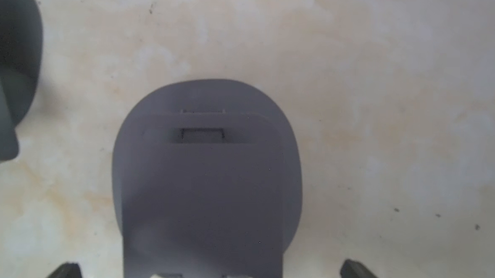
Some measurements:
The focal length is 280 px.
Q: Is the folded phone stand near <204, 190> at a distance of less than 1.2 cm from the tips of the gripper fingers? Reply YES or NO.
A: NO
